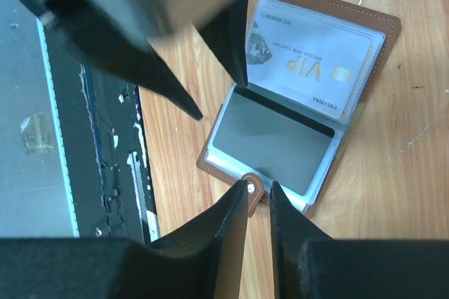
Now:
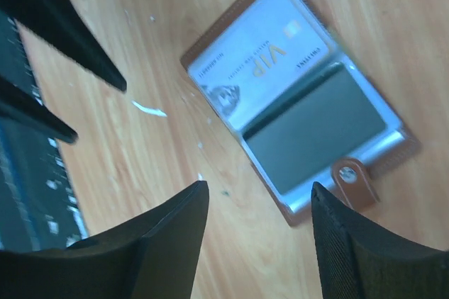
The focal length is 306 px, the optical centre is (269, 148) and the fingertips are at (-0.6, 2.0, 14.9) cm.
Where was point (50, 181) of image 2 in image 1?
[121, 96]
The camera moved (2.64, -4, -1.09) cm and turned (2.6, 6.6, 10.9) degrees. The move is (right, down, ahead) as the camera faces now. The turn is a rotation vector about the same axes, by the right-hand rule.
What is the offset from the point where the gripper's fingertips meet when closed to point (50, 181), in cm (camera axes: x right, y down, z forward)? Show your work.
Match in image 1: (121, 96)
Lens distortion: small
Without the rotation = (121, 96) rotated by (-2.6, -6.6, -10.9) degrees = (69, 141)
Parallax in y = 141 − 181 = -40 px
Pixels from centre = 141 − 148 = -7 px
Depth = (focal length × move down − pixels from centre × move ahead) ÷ parallax = (306 × (-4) − (-7) × (-1.09)) ÷ (-40) = (-1224 − 7.63) ÷ (-40) = -1231.63 ÷ (-40) = 30.8 cm
Right of the camera ≈ -22.3 cm
Down from the camera ≈ 3.4 cm
From the fingertips = (right, down, depth) − fingertips = (-22.3, 3.4, 30.8) − (-0.6, 2.0, 14.9) = (-21.7, 1.4, 15.9) cm
Between the fingers? no
